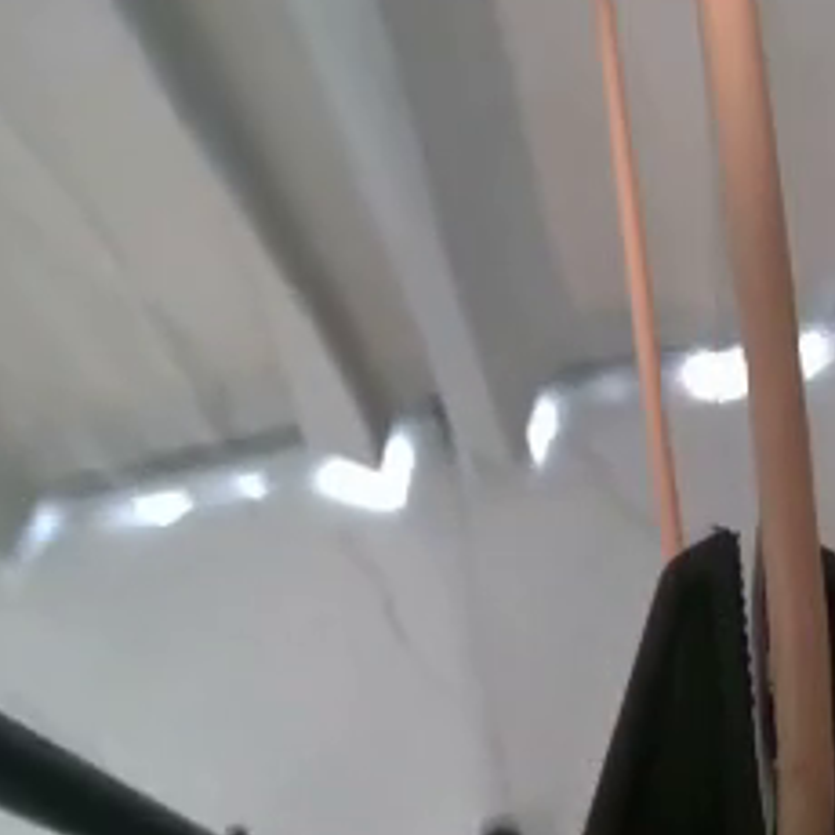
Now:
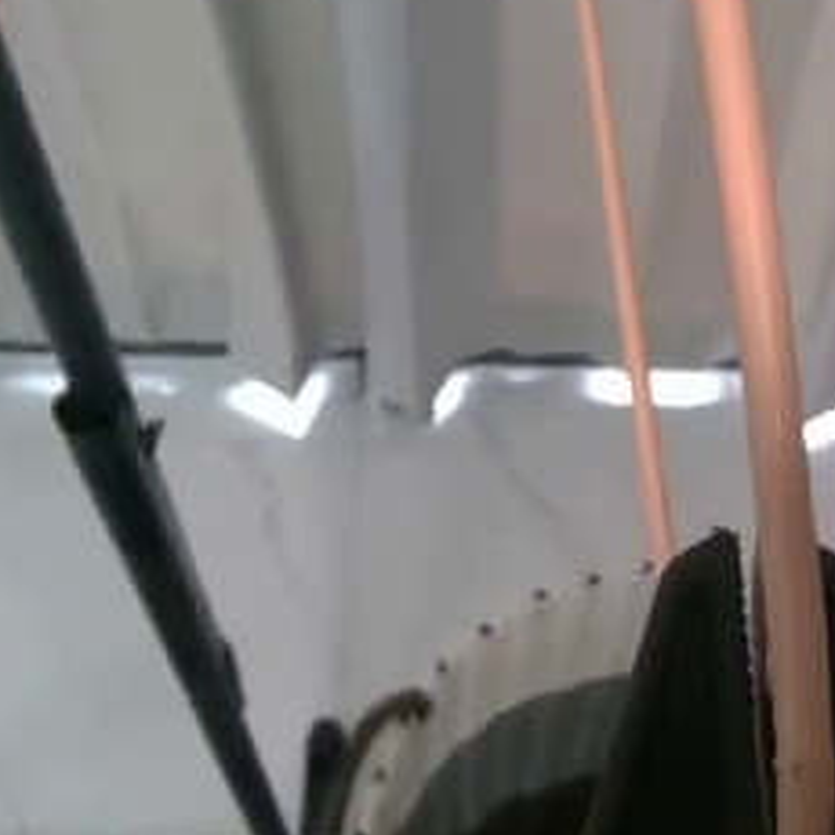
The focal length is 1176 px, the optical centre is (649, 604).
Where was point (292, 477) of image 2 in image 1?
[398, 559]
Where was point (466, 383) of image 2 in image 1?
[555, 408]
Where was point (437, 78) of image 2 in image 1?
[449, 133]
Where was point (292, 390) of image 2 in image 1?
[375, 460]
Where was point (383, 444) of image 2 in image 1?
[483, 498]
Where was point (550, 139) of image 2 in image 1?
[588, 154]
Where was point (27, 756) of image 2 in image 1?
out of view
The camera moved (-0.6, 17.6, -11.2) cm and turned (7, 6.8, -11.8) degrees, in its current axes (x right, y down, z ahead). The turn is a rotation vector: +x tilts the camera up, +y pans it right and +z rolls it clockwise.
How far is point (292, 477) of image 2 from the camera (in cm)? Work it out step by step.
Same point in image 1: (398, 559)
Lens distortion: small
With the camera's turn undone = (398, 559) rotated by (-7, -6.8, 11.8) degrees = (249, 636)
Shift in y = 636 - 477 = 159 px
Pixels from centre = 636 - 604 = 32 px
Depth = (focal length * move down - pixels from centre * move ahead) / shift = (1176 * 17.6 - 32 * (-11.2)) / 159 = (20697.6 - (-358.4)) / 159 = 21056 / 159 = 132.4 cm
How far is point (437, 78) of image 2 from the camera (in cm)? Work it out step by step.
Same point in image 1: (449, 133)
Lens distortion: small
With the camera's turn undone = (449, 133) rotated by (-7, -6.8, 11.8) degrees = (400, 240)
Shift in y = 240 - 78 = 162 px
Pixels from centre = 240 - 604 = -364 px
Depth = (focal length * move down - pixels from centre * move ahead) / shift = (1176 * 17.6 - (-364) * (-11.2)) / 162 = (20697.6 - 4076.8) / 162 = 16620.8 / 162 = 102.6 cm
